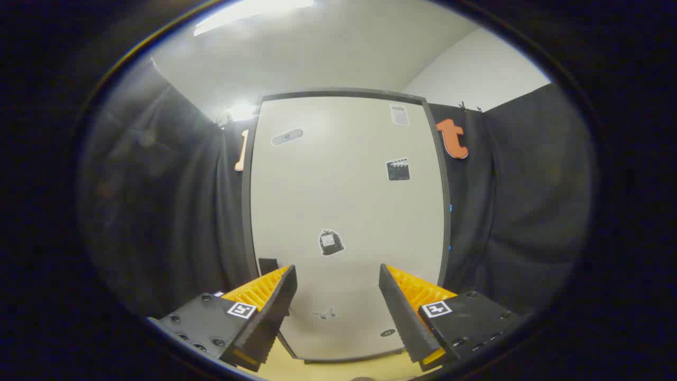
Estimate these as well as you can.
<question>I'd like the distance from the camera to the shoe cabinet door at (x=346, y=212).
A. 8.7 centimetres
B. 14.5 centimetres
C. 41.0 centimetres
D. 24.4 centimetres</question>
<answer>D.</answer>
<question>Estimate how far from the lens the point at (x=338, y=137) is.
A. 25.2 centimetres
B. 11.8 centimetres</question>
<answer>A.</answer>
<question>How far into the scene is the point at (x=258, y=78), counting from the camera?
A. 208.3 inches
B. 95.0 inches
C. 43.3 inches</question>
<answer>C.</answer>
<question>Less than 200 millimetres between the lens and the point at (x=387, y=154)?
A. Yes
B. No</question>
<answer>B.</answer>
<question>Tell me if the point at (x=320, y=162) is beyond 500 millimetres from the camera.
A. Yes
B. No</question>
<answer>B.</answer>
